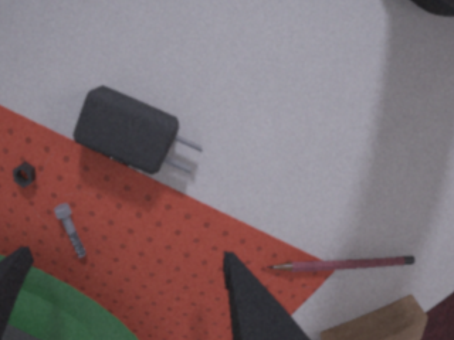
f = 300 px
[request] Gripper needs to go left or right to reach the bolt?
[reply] left
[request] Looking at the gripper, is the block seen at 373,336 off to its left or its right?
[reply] right
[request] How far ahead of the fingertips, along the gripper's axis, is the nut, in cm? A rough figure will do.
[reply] 4
